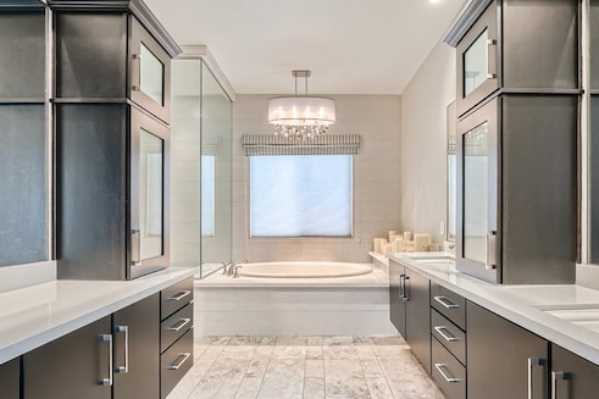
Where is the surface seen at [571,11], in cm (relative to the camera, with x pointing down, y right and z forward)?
(-85, 124, 187)

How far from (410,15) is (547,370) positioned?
2.94m

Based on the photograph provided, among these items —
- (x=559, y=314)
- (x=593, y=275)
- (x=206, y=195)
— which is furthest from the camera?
(x=206, y=195)

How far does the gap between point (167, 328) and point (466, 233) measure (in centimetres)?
170

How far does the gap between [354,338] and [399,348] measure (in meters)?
0.45

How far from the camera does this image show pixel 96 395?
1482 mm

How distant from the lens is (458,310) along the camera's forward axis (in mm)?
1924

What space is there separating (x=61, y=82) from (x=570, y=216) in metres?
2.51

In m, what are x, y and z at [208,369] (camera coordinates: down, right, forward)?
(1.26, -0.68, 3.08)

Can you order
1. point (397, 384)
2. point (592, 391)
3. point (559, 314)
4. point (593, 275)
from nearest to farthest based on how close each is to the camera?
1. point (592, 391)
2. point (559, 314)
3. point (593, 275)
4. point (397, 384)

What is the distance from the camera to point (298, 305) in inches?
152

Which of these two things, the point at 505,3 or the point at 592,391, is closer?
the point at 592,391

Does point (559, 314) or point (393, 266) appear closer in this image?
point (559, 314)

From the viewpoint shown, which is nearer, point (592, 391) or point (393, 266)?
point (592, 391)

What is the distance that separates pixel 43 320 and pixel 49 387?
0.20m

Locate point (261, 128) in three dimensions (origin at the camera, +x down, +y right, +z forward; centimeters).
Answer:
(-93, -49, 559)

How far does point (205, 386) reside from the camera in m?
2.77

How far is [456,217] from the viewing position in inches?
95.8

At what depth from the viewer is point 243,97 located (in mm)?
5630

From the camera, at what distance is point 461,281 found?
2.01m

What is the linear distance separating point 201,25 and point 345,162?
265 cm

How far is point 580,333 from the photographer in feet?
3.52

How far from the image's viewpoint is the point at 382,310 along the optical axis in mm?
3816
